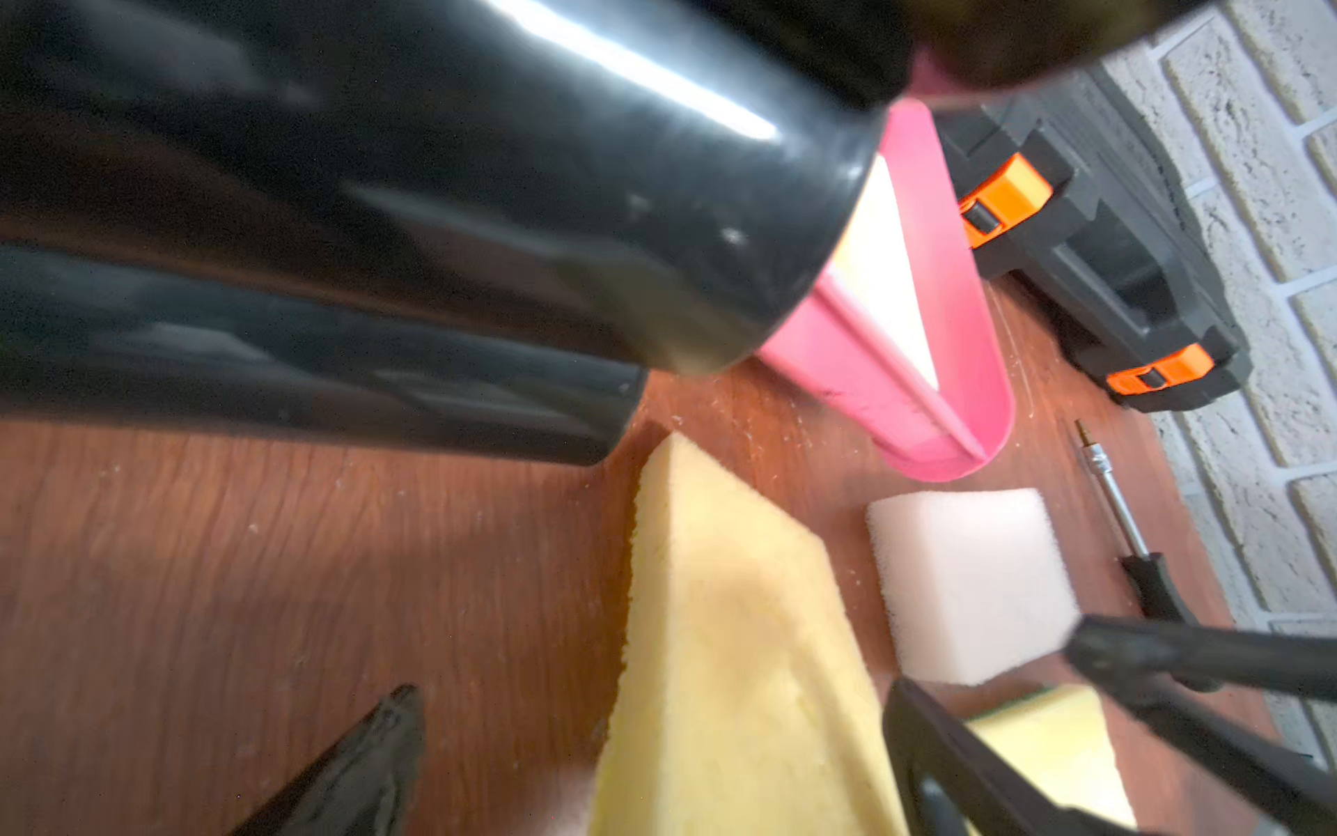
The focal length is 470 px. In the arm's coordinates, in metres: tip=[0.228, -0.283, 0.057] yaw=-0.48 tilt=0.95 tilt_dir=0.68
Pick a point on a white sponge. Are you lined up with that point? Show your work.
White sponge: at (977, 590)
Spot straight below the gripper: (579, 677)
Gap right in the image ≈ 0.161 m
Gap up in the image ≈ 0.025 m
Image right, in the arm's axes = (cos(yaw), sin(yaw)) = (cos(-0.48), sin(-0.48)) = (0.887, -0.462)
Image up, in the arm's axes = (-sin(yaw), cos(yaw)) = (0.462, 0.887)
Move = gap right × image right + gap up × image up = 0.161 × (0.887, -0.462) + 0.025 × (0.462, 0.887) = (0.154, -0.052) m
Target = tip + move = (0.228, -0.283) + (0.154, -0.052) = (0.382, -0.335) m
Length of the move = √(0.154² + (-0.052)²) = 0.163 m
Lined up (within 0.02 m)? 0.163 ≥ 0.02, so no
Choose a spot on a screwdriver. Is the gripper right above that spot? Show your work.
Screwdriver: at (1144, 567)
Spot straight below the gripper: (579, 677)
Gap right in the image ≈ 0.392 m
Gap up in the image ≈ 0.048 m
Image right, in the arm's axes = (cos(yaw), sin(yaw)) = (cos(-0.48), sin(-0.48)) = (0.887, -0.462)
Image up, in the arm's axes = (-sin(yaw), cos(yaw)) = (0.462, 0.887)
Move = gap right × image right + gap up × image up = 0.392 × (0.887, -0.462) + 0.048 × (0.462, 0.887) = (0.370, -0.139) m
Target = tip + move = (0.228, -0.283) + (0.370, -0.139) = (0.598, -0.422) m
Length of the move = √(0.370² + (-0.139)²) = 0.395 m
Lined up (within 0.02 m)? 0.395 ≥ 0.02, so no
